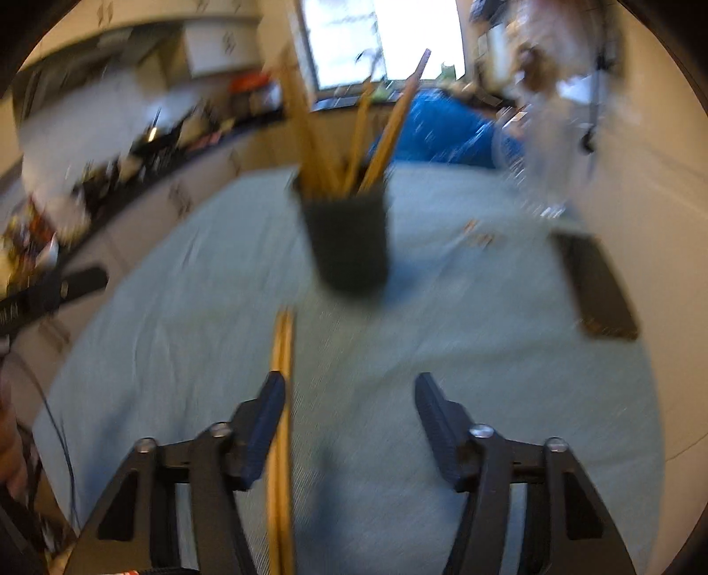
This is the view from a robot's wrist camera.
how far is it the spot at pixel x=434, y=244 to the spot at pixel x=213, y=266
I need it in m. 0.27m
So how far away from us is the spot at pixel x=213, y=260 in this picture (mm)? 323mm
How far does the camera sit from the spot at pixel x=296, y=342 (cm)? 21cm
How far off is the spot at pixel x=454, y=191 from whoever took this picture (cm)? 36cm
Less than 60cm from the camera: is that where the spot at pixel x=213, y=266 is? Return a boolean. true
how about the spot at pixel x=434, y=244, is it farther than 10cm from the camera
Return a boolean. true
